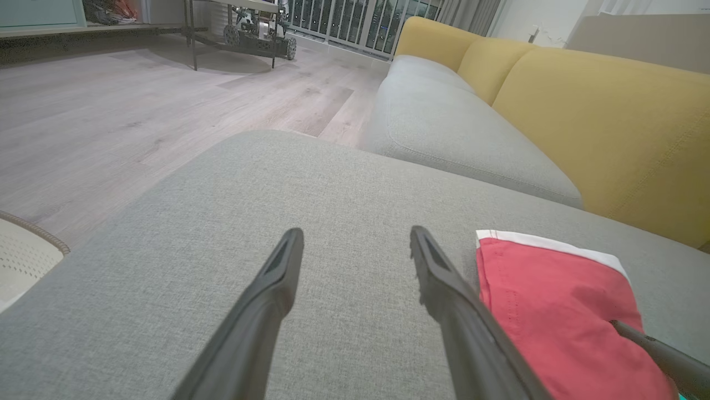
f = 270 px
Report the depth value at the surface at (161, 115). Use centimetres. 117.2 cm
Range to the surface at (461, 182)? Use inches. 17.6 in
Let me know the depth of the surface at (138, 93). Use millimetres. 1297 mm
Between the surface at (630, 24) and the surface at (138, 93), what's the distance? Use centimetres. 231.1 cm
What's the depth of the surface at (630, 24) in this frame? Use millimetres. 1109 mm
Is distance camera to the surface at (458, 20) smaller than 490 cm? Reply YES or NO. YES
